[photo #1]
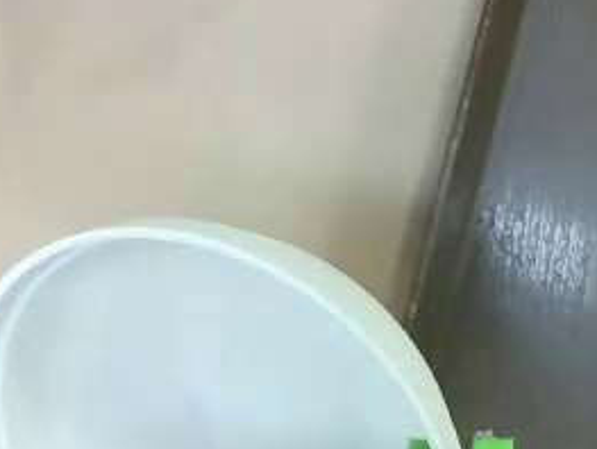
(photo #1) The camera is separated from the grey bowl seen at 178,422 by 7.0 inches.
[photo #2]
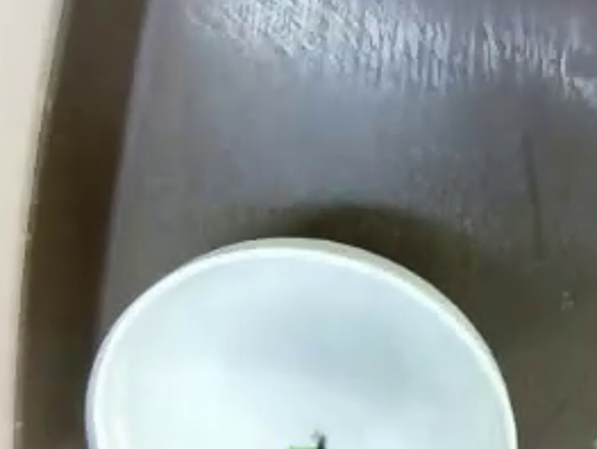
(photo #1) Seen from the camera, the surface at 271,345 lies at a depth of 6.6 inches.
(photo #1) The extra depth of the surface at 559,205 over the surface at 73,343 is 6.4 inches.
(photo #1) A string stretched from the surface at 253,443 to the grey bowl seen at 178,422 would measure 0.7 inches.
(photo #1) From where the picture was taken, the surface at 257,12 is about 13.6 inches away.
